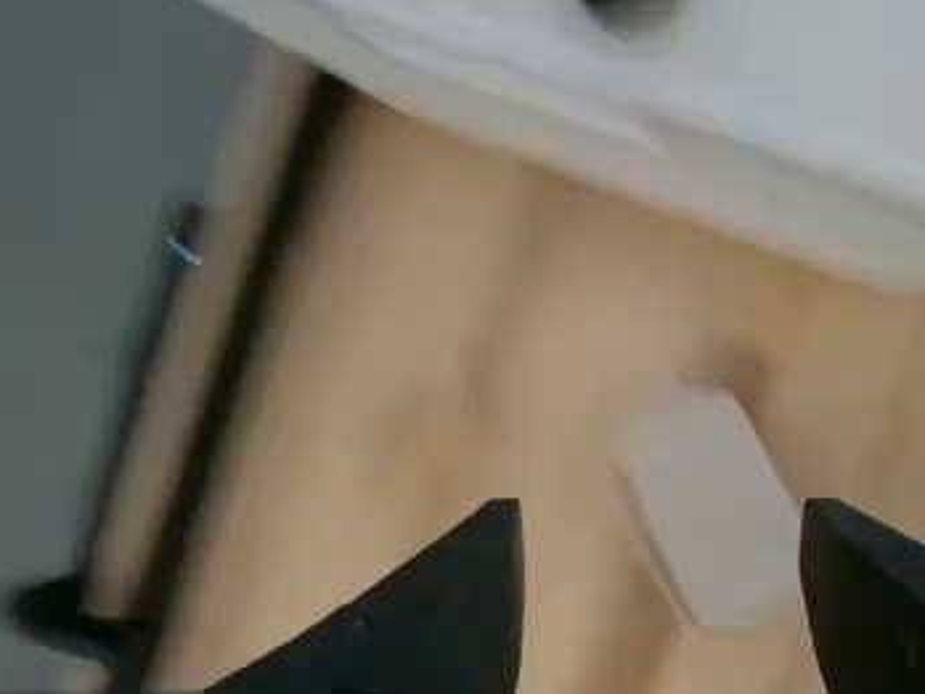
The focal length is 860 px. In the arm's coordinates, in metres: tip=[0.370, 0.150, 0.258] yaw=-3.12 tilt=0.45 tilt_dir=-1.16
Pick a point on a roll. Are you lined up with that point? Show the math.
Roll: at (706, 512)
Where the gripper would land: (732, 473)
Error right in the picture ≈ -0.011 m
Error up in the picture ≈ -0.017 m
Picture right, in the arm's axes = (cos(yaw), sin(yaw)) = (cos(-3.12), sin(-3.12)) = (-1.000, -0.022)
Picture up, in the arm's axes = (-sin(yaw), cos(yaw)) = (0.022, -1.000)
Move = error right * picture right + error up * picture up = -0.011 * (-1.000, -0.022) + (-0.017) * (0.022, -1.000) = (0.011, 0.017) m
New position = tip + move = (0.370, 0.150) + (0.011, 0.017) = (0.381, 0.167) m
Distance to move = sqrt(0.011^2 + 0.017^2) = 0.02025 m
Lined up (within 0.02 m)? 0.02025 >= 0.02, so no
